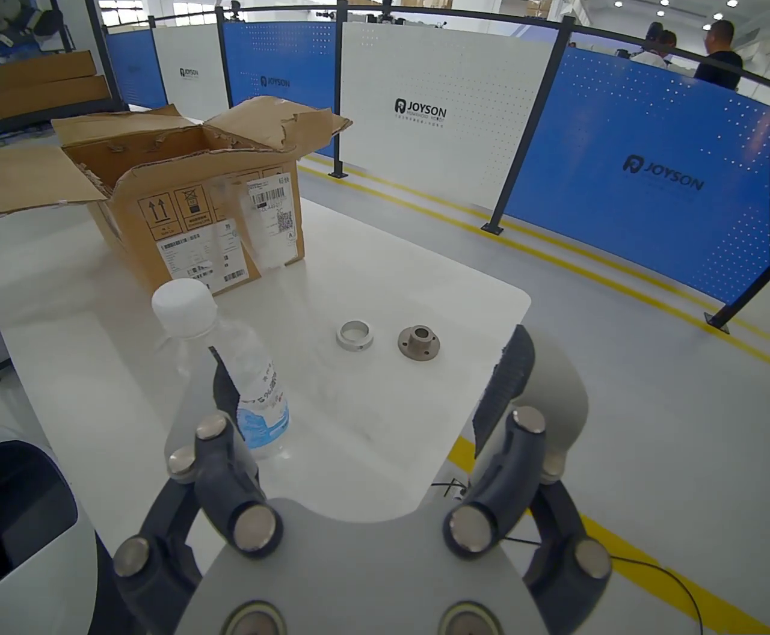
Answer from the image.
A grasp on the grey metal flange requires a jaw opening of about 2.1 inches.
